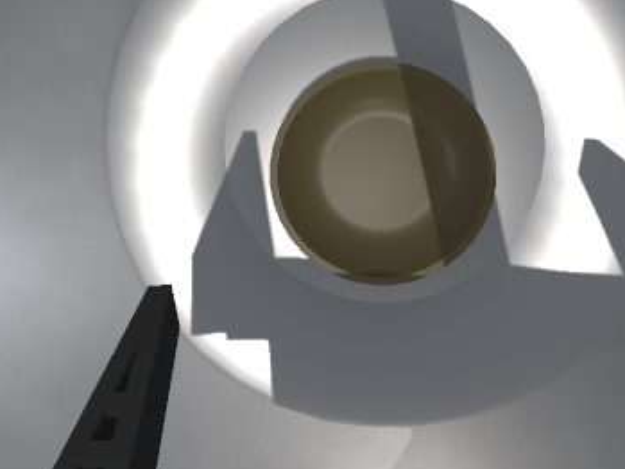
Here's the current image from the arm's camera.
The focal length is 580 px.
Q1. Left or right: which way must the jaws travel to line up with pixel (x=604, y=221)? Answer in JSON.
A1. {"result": "right"}

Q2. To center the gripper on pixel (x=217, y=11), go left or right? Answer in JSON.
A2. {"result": "left"}

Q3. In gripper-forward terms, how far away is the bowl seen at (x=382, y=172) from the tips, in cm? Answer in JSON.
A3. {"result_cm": 10.8}

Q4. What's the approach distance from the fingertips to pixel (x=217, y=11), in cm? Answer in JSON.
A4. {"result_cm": 14.6}

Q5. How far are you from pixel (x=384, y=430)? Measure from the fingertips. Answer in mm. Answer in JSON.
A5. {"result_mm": 161}

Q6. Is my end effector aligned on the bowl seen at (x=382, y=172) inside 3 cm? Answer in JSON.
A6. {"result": false}

